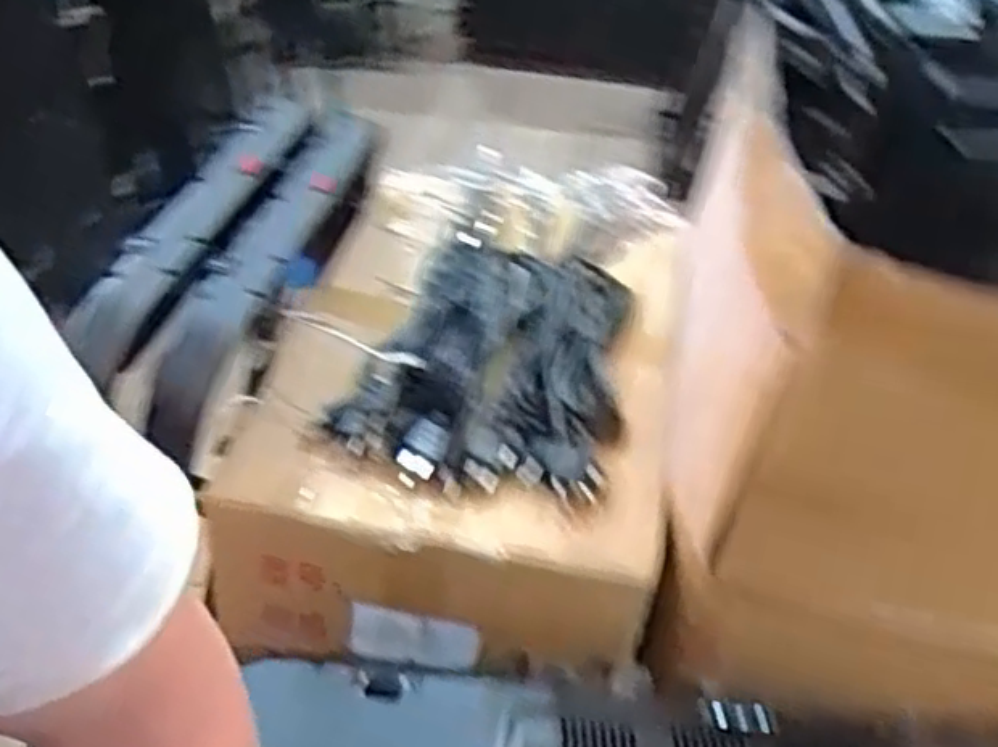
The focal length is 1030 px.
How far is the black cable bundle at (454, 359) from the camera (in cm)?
89.5
